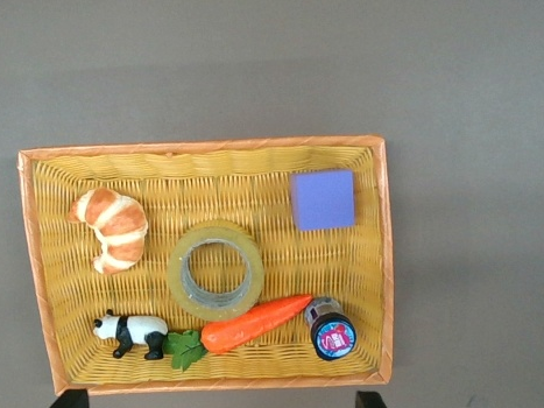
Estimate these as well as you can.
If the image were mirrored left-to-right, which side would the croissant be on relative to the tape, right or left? right
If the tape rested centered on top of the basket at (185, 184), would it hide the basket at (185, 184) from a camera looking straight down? no
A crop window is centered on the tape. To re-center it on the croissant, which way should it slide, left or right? left
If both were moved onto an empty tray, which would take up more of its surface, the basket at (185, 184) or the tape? the basket
